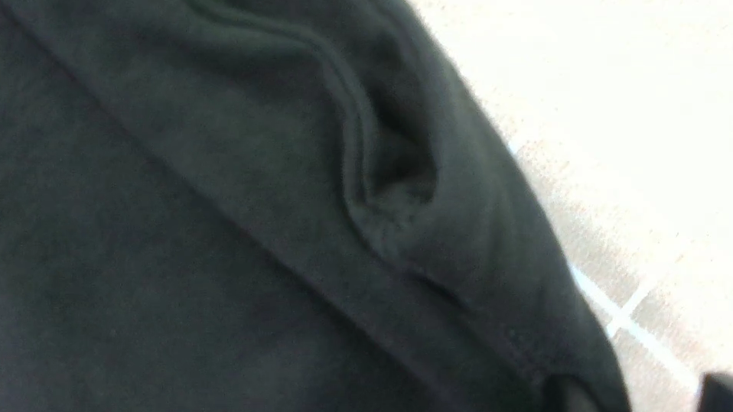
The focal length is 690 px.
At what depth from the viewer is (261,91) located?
14.2 cm

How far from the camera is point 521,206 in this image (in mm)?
141

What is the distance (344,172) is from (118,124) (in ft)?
0.153

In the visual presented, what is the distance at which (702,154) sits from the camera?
163 mm

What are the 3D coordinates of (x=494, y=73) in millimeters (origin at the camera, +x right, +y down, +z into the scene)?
(28, -29, 155)

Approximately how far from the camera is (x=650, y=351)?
0.159m

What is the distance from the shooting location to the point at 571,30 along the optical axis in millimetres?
159

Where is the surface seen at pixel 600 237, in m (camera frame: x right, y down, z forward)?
(0.054, 0.007, 0.158)

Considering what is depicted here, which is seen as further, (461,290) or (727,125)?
(727,125)

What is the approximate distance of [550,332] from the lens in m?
0.135

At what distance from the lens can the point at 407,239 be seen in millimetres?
132

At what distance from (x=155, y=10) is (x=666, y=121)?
4.51 inches

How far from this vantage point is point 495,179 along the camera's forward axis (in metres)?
0.139

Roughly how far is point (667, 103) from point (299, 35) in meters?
0.087

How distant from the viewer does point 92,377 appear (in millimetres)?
138

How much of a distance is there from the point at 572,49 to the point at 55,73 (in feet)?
0.362

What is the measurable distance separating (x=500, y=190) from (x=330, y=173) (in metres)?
0.034

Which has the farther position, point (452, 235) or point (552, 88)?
point (552, 88)

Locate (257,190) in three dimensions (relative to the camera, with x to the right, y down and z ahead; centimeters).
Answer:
(-2.2, -0.3, 13.9)
